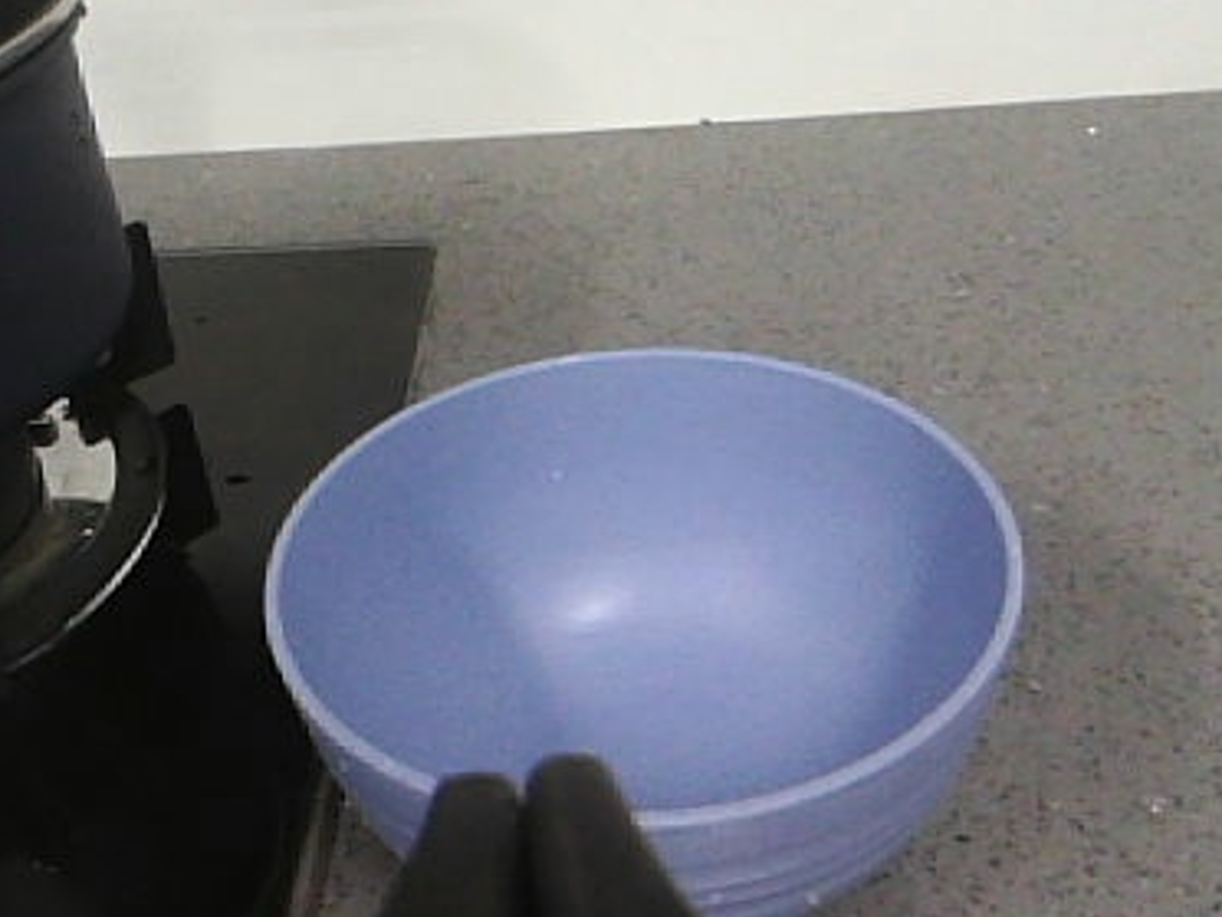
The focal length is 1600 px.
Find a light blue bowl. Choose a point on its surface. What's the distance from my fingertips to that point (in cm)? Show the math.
Where the fingertips would meet: pixel (538, 885), depth ≈ 11.7 cm
Light blue bowl: pixel (724, 573), depth ≈ 40.0 cm
Ahead = object depth - fingertip depth = 40.0 - 11.7 = 28.3 cm
Right of the fingertips ≈ 4.8 cm
Down from the fingertips ≈ -0.1 cm
Straight-line distance = √(ahead² + right² + down²) = √(28.3² + 4.8² + (-0.1)²) = 28.7 cm
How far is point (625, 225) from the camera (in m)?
0.598
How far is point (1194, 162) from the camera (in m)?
0.597
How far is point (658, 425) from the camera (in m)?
0.394
